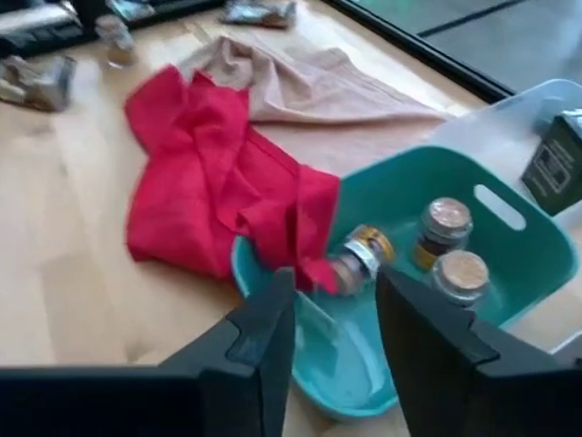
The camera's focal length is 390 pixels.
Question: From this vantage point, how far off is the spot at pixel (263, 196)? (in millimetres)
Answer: 388 millimetres

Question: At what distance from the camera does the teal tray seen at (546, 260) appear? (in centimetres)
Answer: 26.7 centimetres

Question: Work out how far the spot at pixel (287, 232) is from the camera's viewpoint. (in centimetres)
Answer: 28.1 centimetres

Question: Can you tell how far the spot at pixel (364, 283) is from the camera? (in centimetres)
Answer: 30.9 centimetres

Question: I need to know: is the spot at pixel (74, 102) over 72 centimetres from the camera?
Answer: no

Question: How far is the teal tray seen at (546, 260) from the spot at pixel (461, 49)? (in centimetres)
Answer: 247.2 centimetres

